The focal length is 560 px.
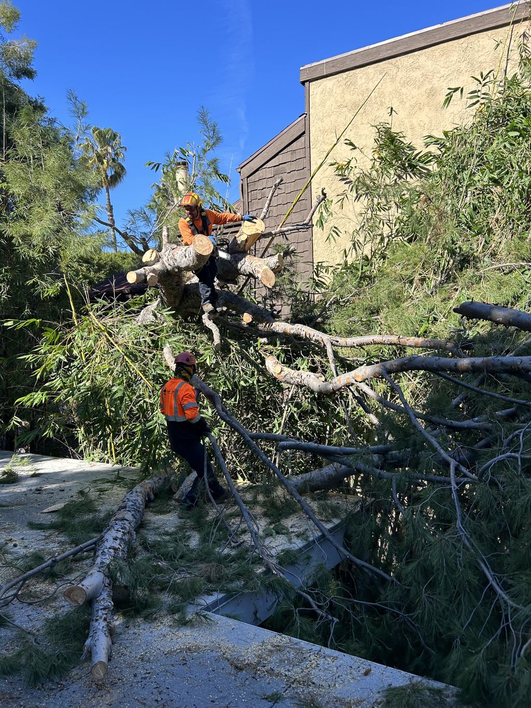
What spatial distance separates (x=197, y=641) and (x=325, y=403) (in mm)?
3941

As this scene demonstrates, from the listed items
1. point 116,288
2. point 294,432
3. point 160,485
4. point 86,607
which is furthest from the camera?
point 116,288

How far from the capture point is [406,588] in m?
3.22

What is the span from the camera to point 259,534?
13.5ft

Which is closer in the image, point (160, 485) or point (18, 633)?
point (18, 633)

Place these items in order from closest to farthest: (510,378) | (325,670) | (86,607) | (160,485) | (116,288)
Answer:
(325,670) < (86,607) < (510,378) < (160,485) < (116,288)

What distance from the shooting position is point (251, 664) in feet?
8.30

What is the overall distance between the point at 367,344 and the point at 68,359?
357 cm

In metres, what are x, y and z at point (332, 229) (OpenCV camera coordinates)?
(0.88, -1.63, 7.36)

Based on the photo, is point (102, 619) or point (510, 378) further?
point (510, 378)

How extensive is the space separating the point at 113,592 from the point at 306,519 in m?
1.89

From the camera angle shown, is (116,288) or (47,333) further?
(116,288)

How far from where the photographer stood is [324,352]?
6488mm

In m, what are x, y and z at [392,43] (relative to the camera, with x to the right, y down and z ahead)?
(1.97, -4.81, 8.69)

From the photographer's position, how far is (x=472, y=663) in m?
2.19

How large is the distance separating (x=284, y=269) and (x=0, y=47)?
23.6ft

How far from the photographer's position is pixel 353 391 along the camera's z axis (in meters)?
5.48

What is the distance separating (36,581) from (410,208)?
17.6 ft

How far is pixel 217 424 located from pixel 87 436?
2205 mm

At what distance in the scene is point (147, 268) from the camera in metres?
5.45

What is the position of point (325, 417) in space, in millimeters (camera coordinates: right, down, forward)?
(699, 744, 6535)

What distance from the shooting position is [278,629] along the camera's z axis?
3428mm

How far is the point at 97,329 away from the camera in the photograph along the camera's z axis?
19.9 ft
